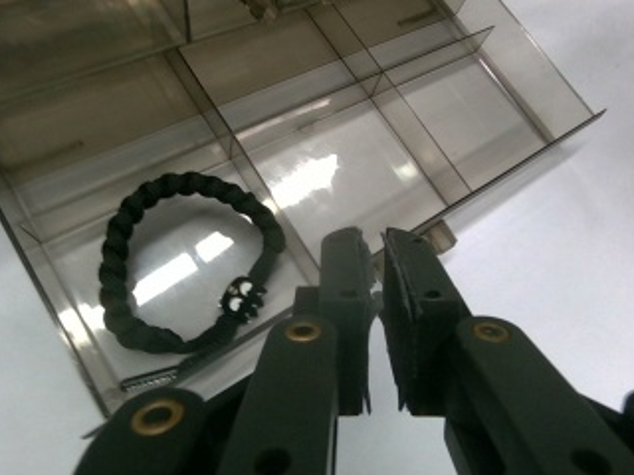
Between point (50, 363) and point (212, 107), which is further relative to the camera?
point (212, 107)

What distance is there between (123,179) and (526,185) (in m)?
0.176

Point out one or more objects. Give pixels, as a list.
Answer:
- open smoky-clear divided box [522,68]
- black braided bracelet [189,262]

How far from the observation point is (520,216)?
0.195m

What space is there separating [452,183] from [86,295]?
0.502 feet

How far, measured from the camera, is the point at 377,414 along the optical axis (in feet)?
0.496

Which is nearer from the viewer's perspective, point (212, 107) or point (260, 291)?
point (260, 291)

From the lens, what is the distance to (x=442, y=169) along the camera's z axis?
194 millimetres

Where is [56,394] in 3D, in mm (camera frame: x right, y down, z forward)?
(-80, 49, 134)

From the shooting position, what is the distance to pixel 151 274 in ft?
0.499

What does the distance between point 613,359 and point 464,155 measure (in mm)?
109

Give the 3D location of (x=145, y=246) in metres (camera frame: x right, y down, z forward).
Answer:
(-0.061, 0.003, 0.155)

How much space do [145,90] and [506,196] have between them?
164 millimetres

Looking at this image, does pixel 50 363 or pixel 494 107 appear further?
pixel 494 107

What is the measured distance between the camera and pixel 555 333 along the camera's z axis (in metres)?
0.177

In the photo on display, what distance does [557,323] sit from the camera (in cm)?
17.9

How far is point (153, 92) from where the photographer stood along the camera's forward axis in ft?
0.580

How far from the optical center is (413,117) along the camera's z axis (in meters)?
0.201
